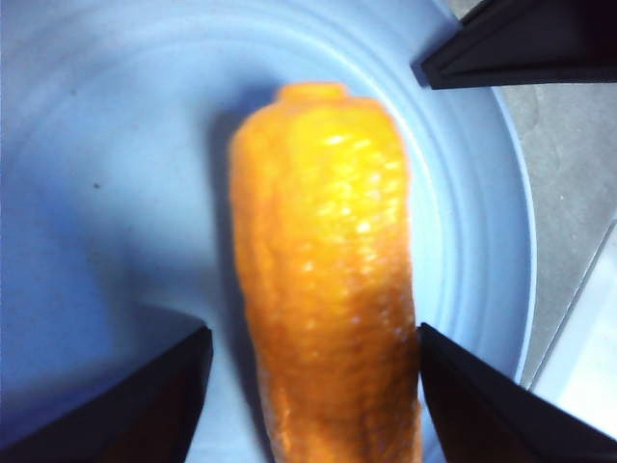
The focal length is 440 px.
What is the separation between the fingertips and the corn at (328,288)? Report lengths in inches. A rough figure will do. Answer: Measured at the fingertips, my distance to the corn at (328,288) is 1 inch.
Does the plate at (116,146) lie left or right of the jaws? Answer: Relative to my fingers, the plate at (116,146) is on my left.
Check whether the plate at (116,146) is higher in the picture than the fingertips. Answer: Yes.
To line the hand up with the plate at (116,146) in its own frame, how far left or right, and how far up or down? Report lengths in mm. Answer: In the gripper frame, pointing the fingers straight at the plate at (116,146) calls for a shift of 61 millimetres to the left and 49 millimetres up.
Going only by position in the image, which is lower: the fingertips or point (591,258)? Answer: In the image, the fingertips appear lower than point (591,258).
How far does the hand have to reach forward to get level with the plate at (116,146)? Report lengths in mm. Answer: In the gripper's forward direction, the gap from the tips to the plate at (116,146) measures 29 millimetres.
